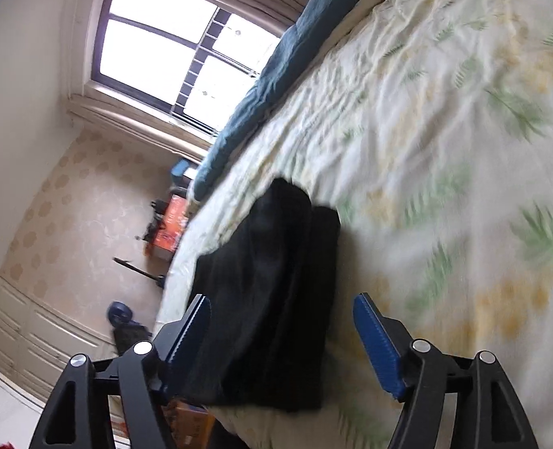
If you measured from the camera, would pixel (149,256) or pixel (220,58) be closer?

pixel (220,58)

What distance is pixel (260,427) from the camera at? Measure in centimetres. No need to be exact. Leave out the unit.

16

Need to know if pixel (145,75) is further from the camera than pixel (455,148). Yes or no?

yes

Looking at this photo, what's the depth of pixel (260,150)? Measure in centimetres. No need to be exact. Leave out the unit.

64

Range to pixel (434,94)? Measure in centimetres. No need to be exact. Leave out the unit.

14

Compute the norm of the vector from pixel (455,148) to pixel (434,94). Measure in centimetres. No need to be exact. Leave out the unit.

6

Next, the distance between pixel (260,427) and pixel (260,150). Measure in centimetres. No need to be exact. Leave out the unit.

61

